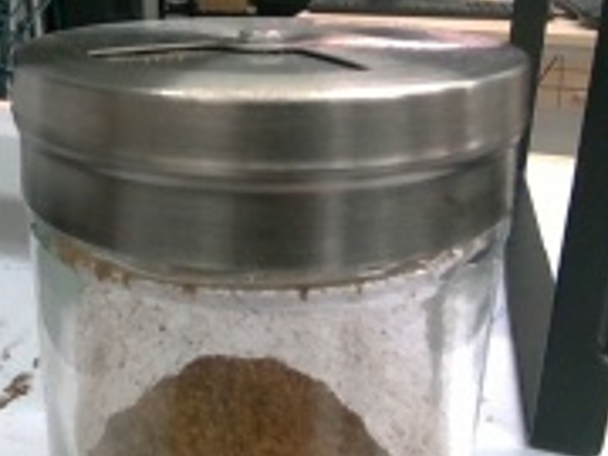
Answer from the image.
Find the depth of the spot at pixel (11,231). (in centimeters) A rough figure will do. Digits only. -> 27
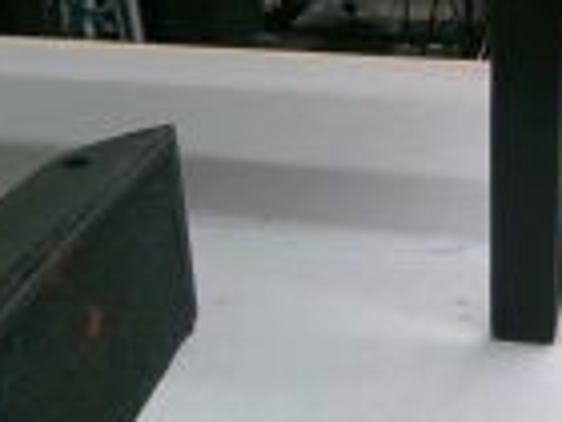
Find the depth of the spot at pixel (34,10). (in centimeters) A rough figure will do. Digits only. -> 214
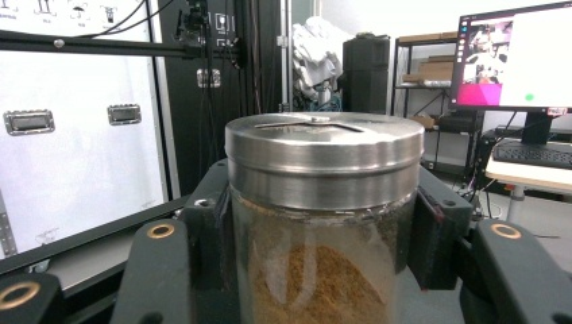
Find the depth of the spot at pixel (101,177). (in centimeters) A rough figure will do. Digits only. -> 155
